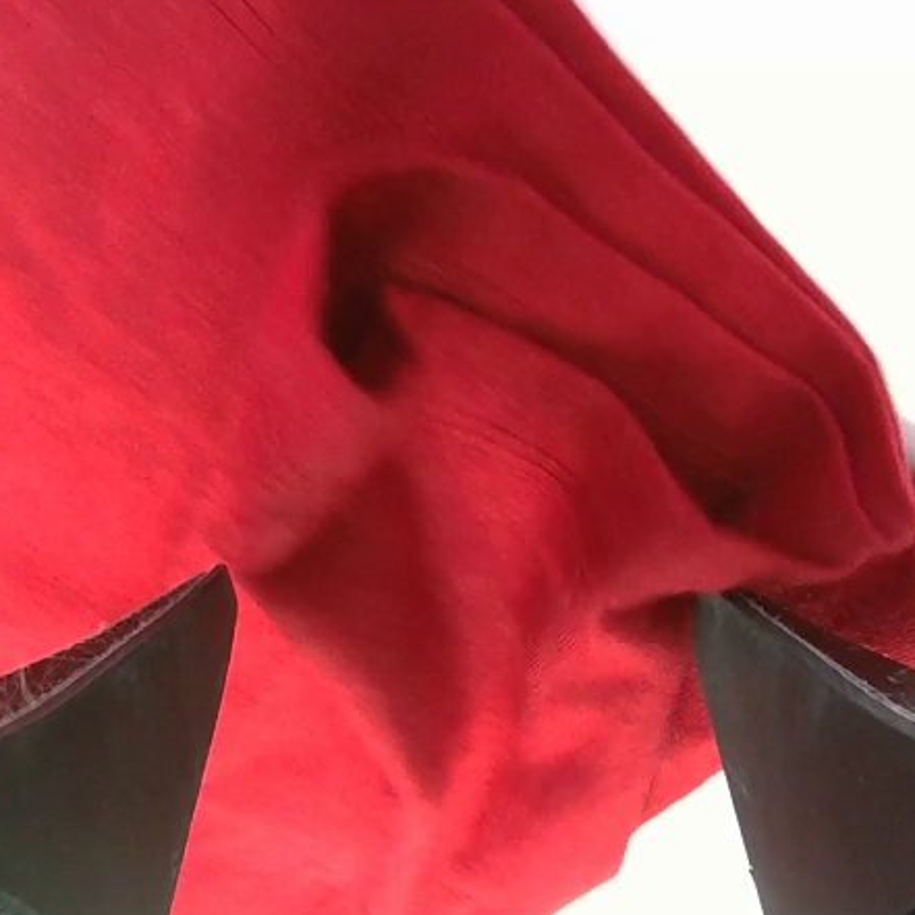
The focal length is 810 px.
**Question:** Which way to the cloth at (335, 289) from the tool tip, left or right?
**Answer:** left

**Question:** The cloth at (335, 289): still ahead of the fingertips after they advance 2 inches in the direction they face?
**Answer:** no

